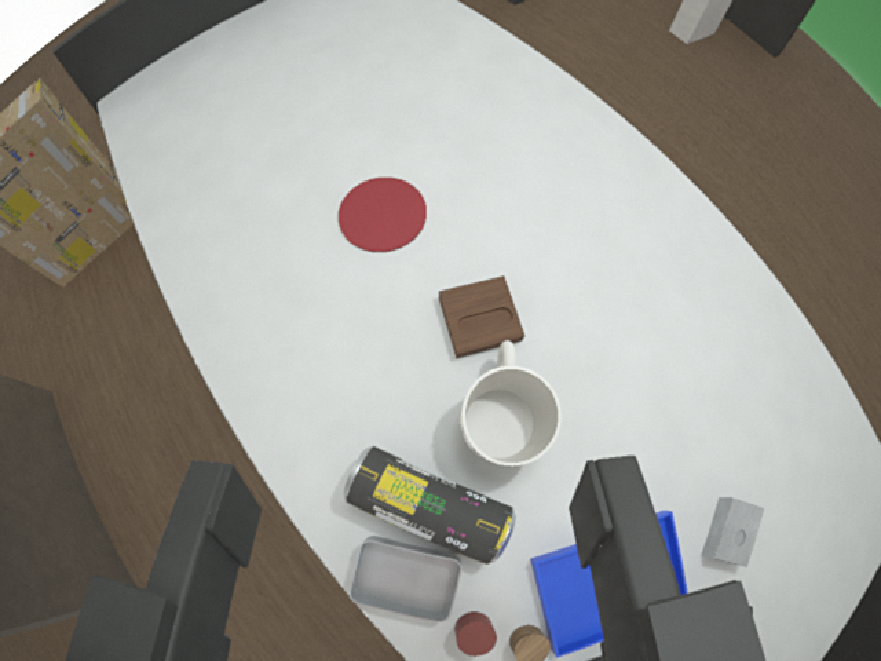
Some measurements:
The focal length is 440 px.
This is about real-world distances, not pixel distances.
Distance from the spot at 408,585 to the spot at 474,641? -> 0.08 m
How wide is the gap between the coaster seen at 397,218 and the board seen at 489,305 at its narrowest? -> 0.07 m
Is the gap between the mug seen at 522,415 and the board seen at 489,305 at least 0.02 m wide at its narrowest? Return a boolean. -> false
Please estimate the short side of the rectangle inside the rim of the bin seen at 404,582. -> 0.06 m
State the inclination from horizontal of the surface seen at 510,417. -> 0°
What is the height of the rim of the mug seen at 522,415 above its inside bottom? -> 0.06 m
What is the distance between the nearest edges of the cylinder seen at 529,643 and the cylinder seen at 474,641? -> 0.02 m
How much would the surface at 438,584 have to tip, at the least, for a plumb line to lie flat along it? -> 90°
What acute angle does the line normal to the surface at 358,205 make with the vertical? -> 0°
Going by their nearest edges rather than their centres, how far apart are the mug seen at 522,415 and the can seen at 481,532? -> 0.03 m
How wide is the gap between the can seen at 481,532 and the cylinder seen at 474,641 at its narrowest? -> 0.05 m
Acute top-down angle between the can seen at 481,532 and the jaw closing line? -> 26°
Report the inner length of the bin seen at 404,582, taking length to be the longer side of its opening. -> 0.08 m
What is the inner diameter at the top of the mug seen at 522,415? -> 0.07 m
